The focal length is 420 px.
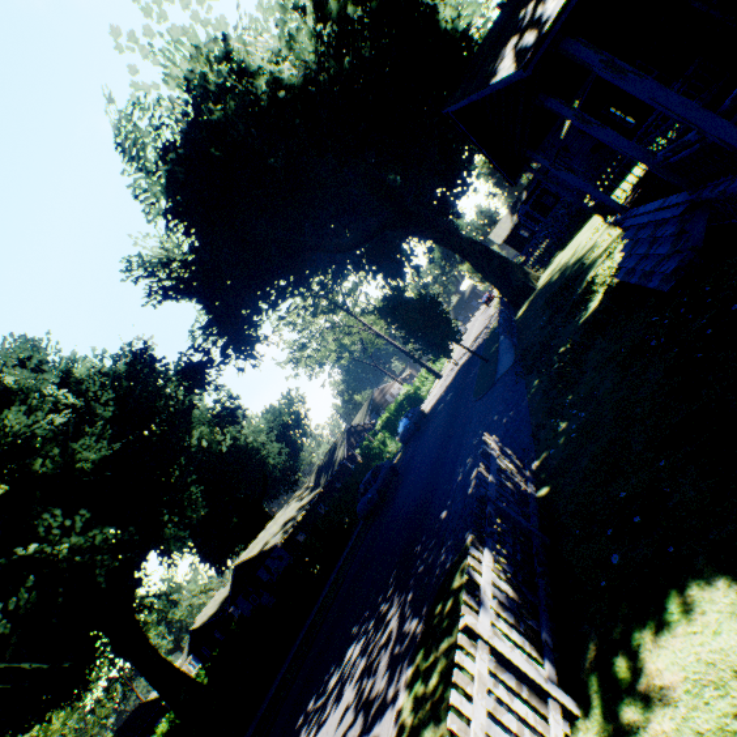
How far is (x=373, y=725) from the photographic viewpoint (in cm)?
762

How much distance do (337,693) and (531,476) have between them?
7.23 metres

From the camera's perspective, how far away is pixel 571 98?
14104mm

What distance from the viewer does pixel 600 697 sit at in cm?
407

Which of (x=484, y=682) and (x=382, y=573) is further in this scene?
(x=382, y=573)

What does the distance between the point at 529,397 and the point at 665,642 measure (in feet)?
30.4

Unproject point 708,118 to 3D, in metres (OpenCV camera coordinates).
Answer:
(4.46, -3.29, 5.65)

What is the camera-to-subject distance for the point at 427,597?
9253 mm

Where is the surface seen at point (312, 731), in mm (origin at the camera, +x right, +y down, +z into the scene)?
(-1328, 8550, 9995)

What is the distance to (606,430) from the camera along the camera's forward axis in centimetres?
734

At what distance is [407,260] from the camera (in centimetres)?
3754

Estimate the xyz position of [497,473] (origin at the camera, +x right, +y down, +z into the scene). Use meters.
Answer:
(2.28, 1.87, 7.61)

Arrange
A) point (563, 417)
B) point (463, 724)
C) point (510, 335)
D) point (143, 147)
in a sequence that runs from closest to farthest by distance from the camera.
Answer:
point (463, 724), point (563, 417), point (510, 335), point (143, 147)

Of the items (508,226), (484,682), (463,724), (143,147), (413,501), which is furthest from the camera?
(508,226)

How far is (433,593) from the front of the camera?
9.15 meters

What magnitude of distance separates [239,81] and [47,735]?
334 ft

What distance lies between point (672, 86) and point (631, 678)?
19197mm

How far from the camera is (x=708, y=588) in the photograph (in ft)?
12.7

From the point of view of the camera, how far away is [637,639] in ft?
13.6

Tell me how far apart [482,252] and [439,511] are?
23016 millimetres

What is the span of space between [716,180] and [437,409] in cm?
2696

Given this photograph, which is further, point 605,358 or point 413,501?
point 413,501

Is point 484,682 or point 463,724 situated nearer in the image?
point 463,724
